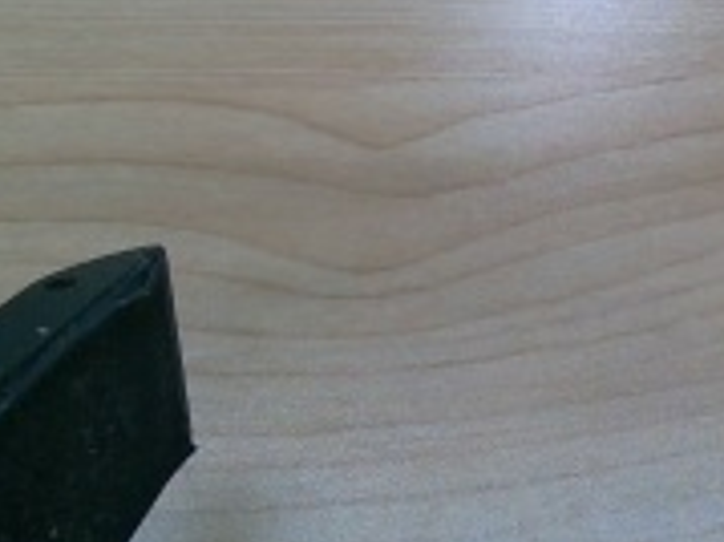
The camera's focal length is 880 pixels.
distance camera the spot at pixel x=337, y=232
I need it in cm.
Approximately 13.7 cm
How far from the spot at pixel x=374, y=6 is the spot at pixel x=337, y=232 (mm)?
Approximately 53 mm
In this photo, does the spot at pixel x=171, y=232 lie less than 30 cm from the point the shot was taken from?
Yes
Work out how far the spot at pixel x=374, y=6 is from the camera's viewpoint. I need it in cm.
Approximately 16.7 cm
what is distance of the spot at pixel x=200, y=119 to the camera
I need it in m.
Approximately 0.151 m
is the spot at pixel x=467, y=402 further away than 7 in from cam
No
